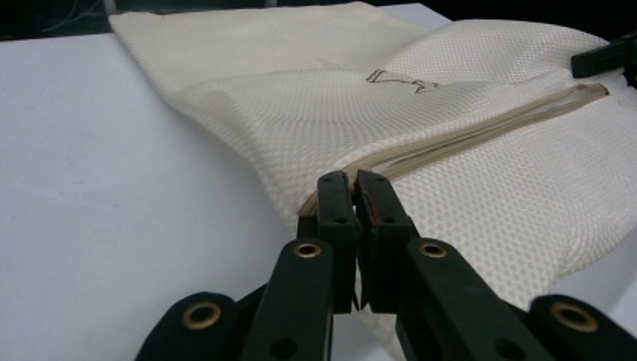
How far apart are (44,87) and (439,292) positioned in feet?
1.110

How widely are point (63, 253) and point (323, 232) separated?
0.181 metres

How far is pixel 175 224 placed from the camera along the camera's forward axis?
20.9 centimetres

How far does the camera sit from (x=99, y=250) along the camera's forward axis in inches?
7.42

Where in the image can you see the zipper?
(481, 131)

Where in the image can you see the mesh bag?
(451, 151)

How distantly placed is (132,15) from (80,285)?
322 millimetres

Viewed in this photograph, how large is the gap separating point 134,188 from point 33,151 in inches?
3.05

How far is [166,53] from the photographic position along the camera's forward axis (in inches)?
12.90

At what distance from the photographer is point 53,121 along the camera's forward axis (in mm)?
246

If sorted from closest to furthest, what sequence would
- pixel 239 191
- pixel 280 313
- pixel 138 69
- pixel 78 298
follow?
pixel 280 313 < pixel 78 298 < pixel 239 191 < pixel 138 69

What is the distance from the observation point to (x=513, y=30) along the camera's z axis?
1.115ft

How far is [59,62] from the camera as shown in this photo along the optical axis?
0.964 ft

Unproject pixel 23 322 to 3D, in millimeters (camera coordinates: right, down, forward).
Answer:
(-144, 69, 158)

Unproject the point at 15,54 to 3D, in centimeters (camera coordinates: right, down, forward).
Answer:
(-26.9, -11.2, 28.9)

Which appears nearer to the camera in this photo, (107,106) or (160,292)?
(160,292)

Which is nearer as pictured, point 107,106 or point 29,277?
point 29,277

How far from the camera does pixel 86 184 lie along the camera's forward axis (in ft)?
0.706

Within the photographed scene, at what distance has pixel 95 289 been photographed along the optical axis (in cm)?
17.4
